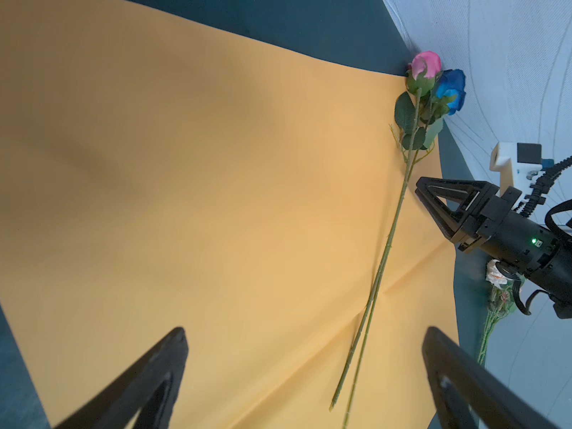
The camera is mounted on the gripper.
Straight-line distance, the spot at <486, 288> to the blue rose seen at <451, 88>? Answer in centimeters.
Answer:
roughly 53.7 centimeters
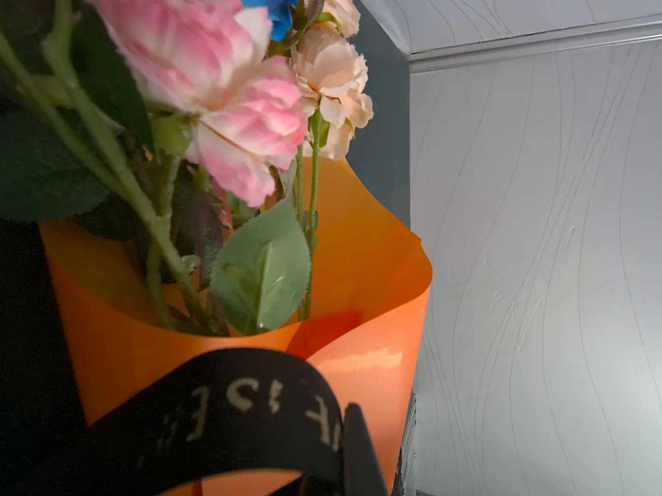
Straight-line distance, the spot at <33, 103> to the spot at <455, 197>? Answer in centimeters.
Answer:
roughly 70.7 centimeters
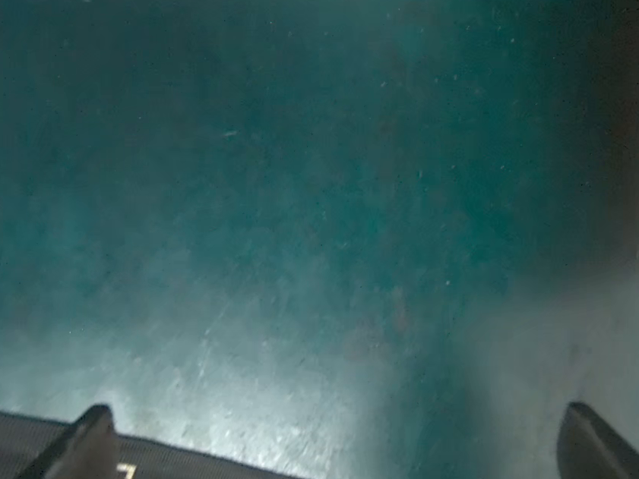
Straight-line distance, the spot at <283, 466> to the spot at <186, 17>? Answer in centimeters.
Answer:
roughly 15.5 centimeters
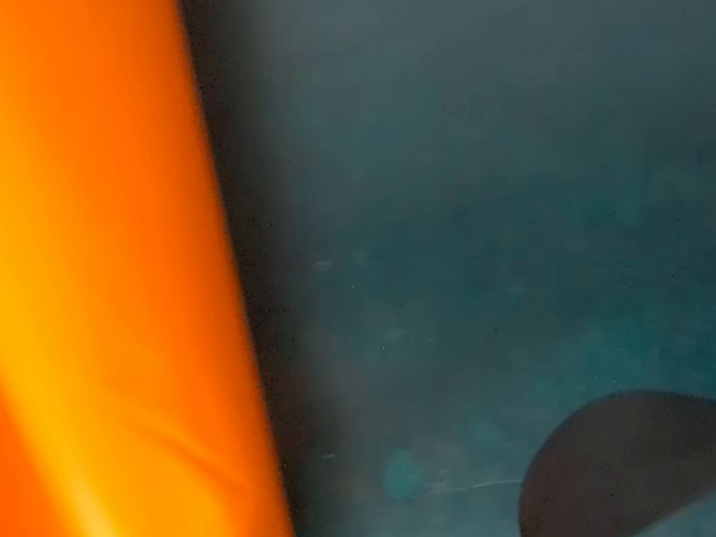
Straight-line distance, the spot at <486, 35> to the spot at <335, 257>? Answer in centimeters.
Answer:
roughly 9.9 centimeters
